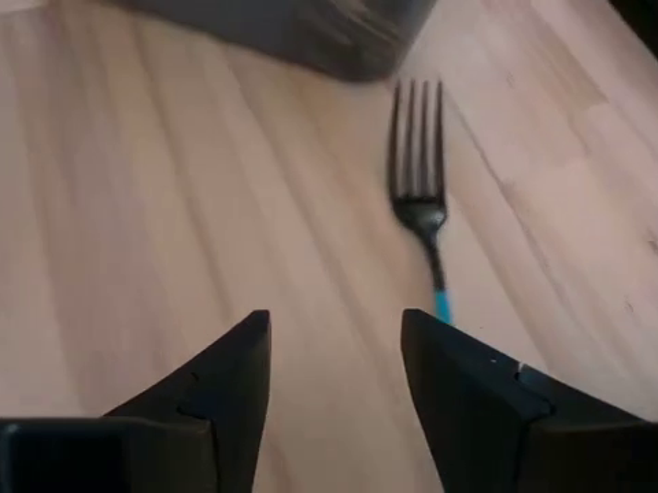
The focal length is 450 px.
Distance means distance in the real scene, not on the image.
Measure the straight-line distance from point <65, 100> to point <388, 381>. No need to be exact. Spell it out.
Sixteen centimetres.
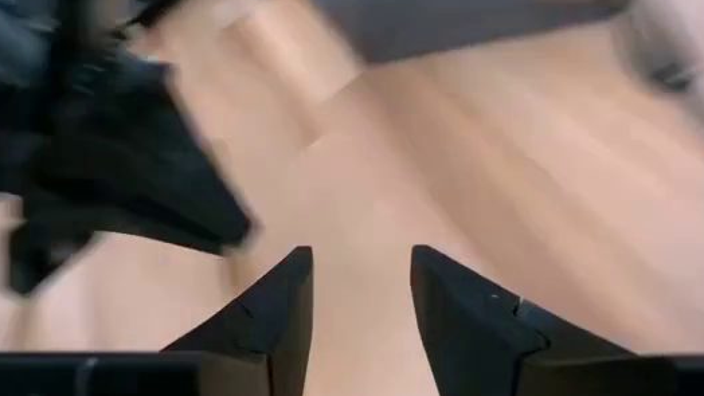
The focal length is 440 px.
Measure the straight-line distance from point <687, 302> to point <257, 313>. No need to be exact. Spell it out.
Eighteen centimetres.
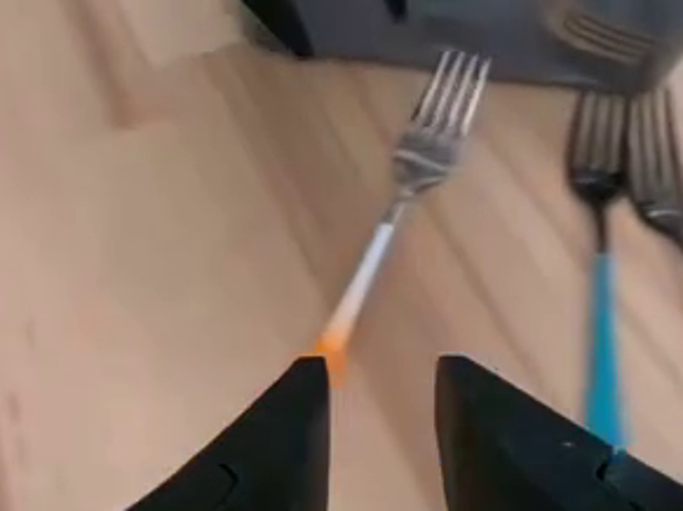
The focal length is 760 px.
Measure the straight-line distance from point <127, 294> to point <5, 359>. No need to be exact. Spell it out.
Four centimetres.
